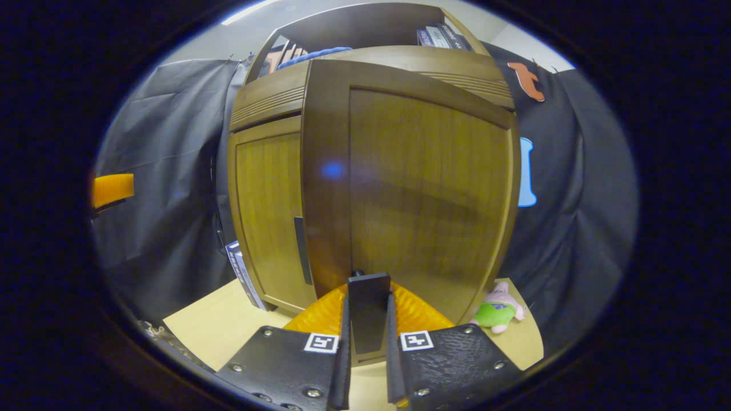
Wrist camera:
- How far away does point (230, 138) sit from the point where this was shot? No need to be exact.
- Around 28 centimeters.
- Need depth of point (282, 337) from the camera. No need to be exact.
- Around 6 centimeters.
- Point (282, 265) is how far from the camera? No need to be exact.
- Around 35 centimeters.
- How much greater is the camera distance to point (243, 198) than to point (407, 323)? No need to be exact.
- Around 24 centimeters.
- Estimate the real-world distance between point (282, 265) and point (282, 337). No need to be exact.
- Around 33 centimeters.
